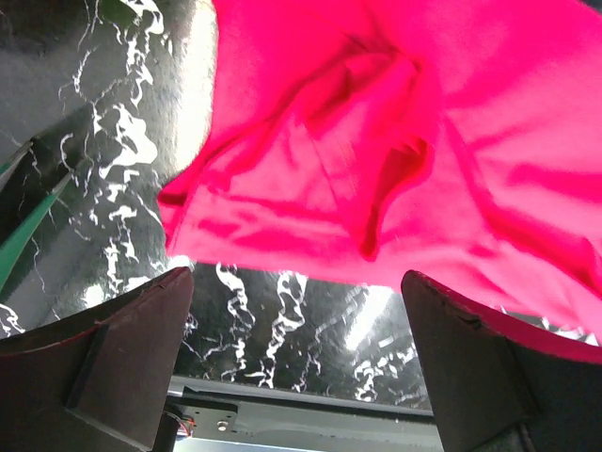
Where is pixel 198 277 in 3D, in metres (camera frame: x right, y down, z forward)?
(-0.091, 0.042, 0.320)

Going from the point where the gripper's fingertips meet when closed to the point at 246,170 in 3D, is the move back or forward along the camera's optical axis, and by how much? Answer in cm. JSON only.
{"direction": "forward", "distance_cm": 9.0}

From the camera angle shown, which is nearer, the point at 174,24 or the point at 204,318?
the point at 174,24

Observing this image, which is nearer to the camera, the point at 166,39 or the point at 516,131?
the point at 166,39

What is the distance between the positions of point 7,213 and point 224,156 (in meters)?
0.176

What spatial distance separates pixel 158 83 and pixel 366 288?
0.752 ft

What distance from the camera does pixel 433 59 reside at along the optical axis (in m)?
0.198

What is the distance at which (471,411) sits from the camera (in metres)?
0.087

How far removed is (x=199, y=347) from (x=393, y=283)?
0.216 m

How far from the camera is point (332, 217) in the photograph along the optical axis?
0.257m

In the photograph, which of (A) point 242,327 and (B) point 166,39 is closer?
(B) point 166,39

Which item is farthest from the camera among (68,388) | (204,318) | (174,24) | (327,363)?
(327,363)

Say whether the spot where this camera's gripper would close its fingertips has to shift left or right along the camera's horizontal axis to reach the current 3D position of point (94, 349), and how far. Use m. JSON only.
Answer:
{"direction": "left", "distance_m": 0.043}

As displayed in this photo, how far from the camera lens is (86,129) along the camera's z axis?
23.3 cm

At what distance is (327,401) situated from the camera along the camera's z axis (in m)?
0.468

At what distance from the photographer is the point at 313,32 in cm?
19.4

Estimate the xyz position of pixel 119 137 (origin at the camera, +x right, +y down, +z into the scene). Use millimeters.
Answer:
(-118, -60, 236)

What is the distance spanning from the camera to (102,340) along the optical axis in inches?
3.17

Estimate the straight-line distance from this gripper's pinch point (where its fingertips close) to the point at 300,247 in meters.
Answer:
0.127

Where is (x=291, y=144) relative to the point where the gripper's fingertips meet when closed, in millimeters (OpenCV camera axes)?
(-5, -72, 80)

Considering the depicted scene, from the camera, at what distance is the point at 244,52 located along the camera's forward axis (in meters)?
0.201

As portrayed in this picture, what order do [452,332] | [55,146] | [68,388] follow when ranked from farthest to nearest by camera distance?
[55,146] > [452,332] > [68,388]

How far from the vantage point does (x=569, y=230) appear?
0.268 m

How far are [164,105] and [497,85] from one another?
0.648ft

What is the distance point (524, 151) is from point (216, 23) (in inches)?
7.93

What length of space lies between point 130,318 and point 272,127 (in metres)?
0.158

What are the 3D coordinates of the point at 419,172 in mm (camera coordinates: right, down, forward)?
(70, -34, 218)
